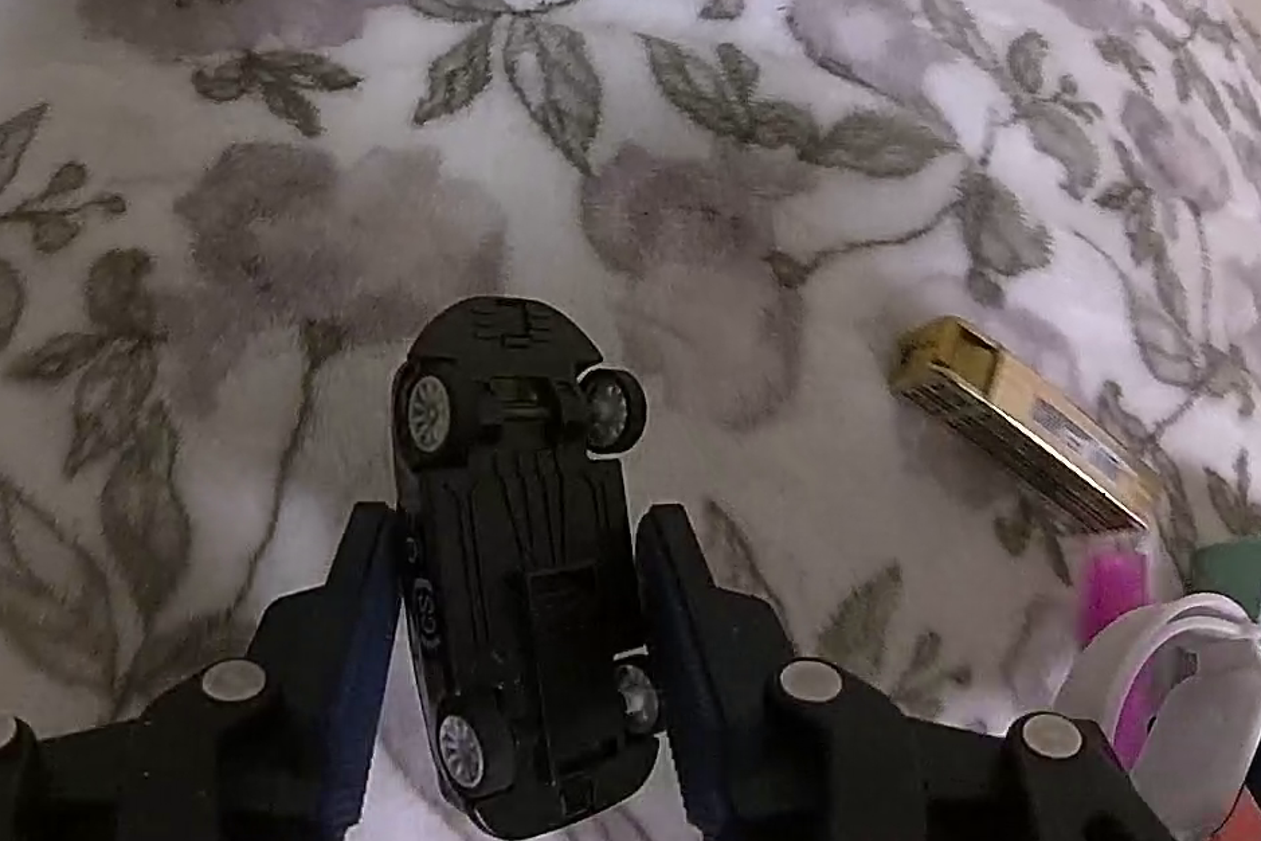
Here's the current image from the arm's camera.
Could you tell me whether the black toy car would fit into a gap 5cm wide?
yes

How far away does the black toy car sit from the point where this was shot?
10.8cm

